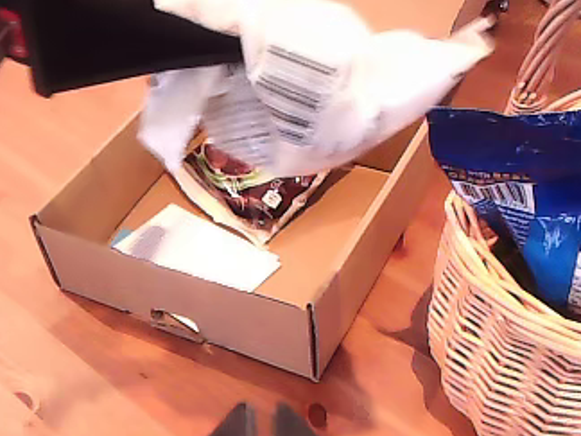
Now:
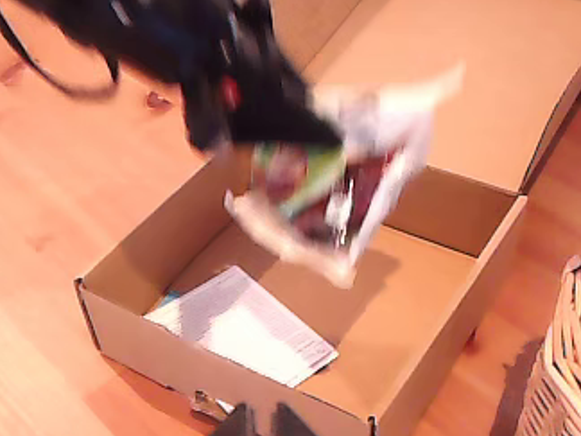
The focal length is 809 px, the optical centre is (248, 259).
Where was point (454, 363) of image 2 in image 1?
[385, 265]
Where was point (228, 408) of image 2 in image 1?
[187, 322]
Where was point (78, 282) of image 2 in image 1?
[33, 219]
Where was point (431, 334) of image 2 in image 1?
[357, 233]
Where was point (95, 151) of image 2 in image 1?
[39, 112]
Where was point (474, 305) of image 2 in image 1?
[397, 212]
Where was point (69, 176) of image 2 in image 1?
[15, 137]
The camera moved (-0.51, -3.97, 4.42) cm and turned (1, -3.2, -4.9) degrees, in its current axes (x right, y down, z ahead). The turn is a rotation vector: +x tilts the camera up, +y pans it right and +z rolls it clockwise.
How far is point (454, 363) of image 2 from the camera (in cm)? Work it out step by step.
Match in image 1: (385, 265)
Lens distortion: small
Without the rotation = (385, 265) rotated by (-1, 3.2, 4.9) degrees = (430, 293)
Disparity in y = 293 - 363 = -70 px
Pixels from centre = 293 - 259 = 34 px
Depth = (focal length * move down - pixels from centre * move ahead) / disparity = (809 * (-3.97) - 34 * 4.42) / (-70) = (-3211.73 - 150.28) / (-70) = -3362.01 / (-70) = 48.0 cm
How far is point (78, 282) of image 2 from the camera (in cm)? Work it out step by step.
Match in image 1: (33, 219)
Lens distortion: small
Without the rotation = (33, 219) rotated by (-1, 3.2, 4.9) degrees = (84, 218)
Disparity in y = 218 - 282 = -64 px
Pixels from centre = 218 - 259 = -41 px
Depth = (focal length * move down - pixels from centre * move ahead) / disparity = (809 * (-3.97) - (-41) * 4.42) / (-64) = (-3211.73 - (-181.22)) / (-64) = -3030.51 / (-64) = 47.4 cm
